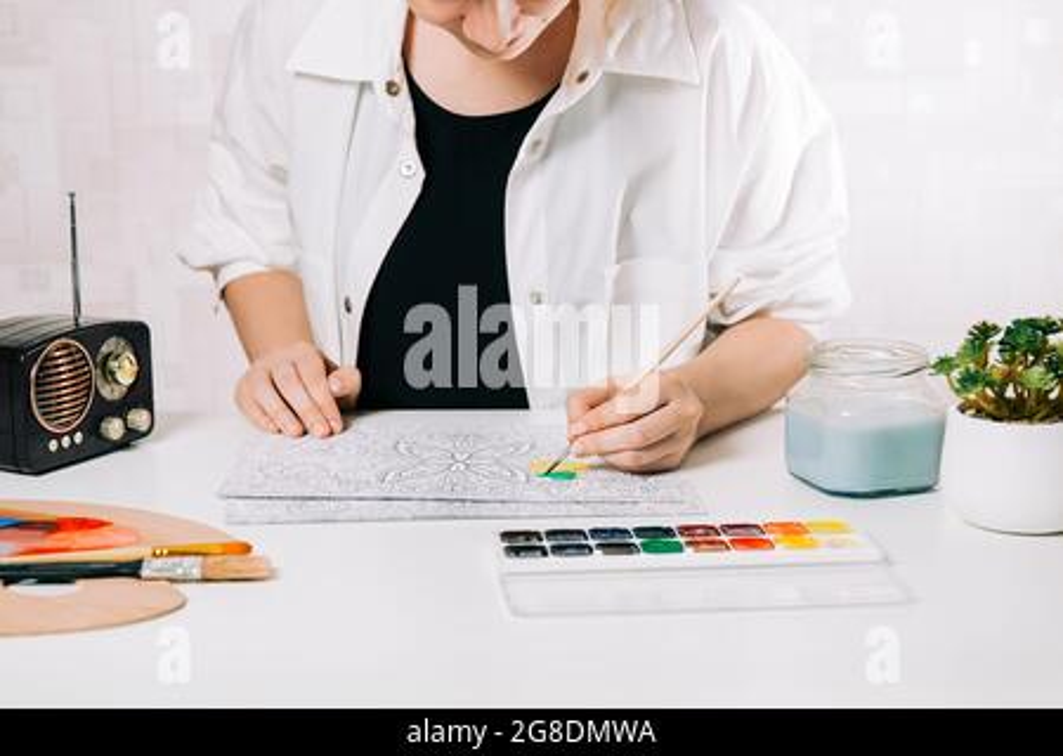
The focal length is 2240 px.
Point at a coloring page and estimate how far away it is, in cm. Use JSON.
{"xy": [433, 473], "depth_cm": 139.6}
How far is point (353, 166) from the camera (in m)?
1.730
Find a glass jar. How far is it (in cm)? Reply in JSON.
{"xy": [865, 419], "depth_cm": 134.6}
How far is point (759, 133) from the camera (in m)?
1.682
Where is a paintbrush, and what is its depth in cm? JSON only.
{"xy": [662, 357], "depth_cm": 141.1}
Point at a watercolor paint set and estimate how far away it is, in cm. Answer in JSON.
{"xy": [693, 568], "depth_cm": 124.0}
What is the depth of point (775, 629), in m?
1.167
